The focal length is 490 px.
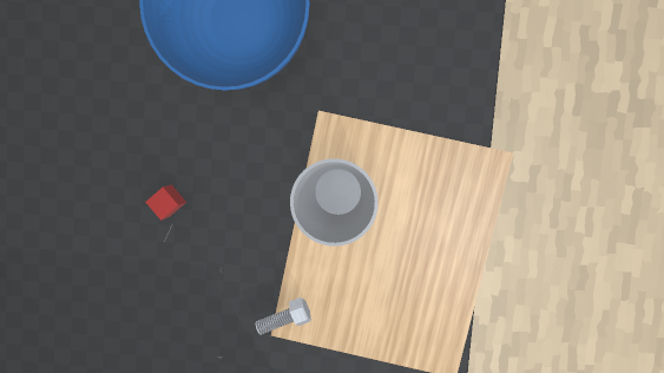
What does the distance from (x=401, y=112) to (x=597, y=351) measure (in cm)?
109.4

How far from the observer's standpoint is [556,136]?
1219 millimetres

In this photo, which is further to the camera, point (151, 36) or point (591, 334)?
point (591, 334)

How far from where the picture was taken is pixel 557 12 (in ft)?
3.904

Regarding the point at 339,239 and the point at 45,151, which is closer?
the point at 339,239

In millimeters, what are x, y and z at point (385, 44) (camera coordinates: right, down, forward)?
(55, -148, 509)

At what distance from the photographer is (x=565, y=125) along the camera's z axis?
3.986 ft

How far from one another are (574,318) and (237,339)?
40.78 inches

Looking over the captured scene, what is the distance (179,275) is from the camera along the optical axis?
54.5 cm

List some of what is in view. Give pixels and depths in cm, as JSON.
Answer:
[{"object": "block", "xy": [165, 202], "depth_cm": 51.2}, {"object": "cup", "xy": [334, 202], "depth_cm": 52.2}, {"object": "bowl", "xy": [224, 24], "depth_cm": 51.2}, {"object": "bolt", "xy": [286, 316], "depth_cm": 52.2}]

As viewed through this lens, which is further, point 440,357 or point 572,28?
point 572,28

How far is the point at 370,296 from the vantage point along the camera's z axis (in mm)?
534

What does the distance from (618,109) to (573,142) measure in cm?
13.3

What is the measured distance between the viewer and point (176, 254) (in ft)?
1.782

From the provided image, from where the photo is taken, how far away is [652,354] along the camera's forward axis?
1259 mm

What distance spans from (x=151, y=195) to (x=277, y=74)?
0.191 m

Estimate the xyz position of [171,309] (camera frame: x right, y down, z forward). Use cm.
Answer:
(-18.0, 13.8, 55.0)

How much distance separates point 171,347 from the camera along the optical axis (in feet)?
1.817
